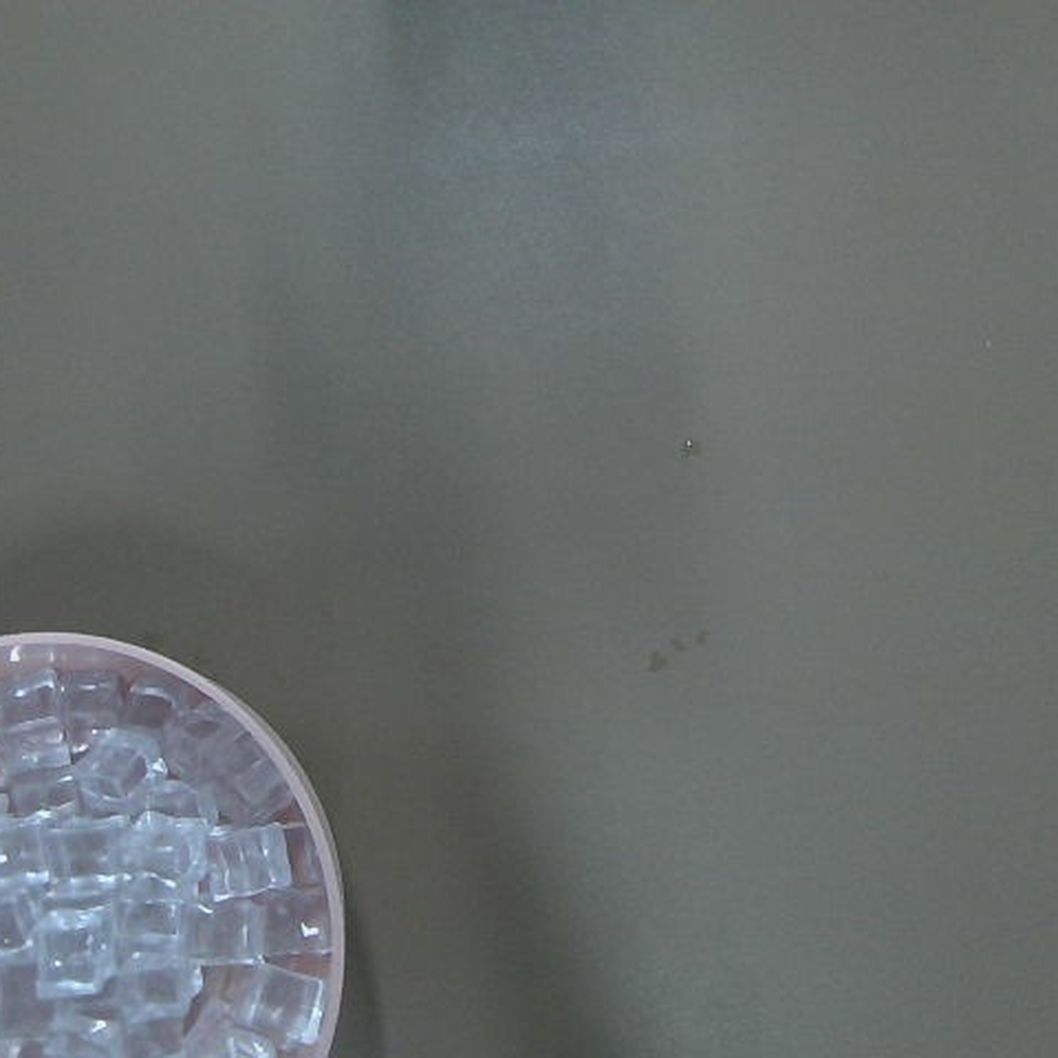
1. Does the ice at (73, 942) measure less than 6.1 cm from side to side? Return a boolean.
True
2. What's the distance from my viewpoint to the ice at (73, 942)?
Approx. 0.344 m
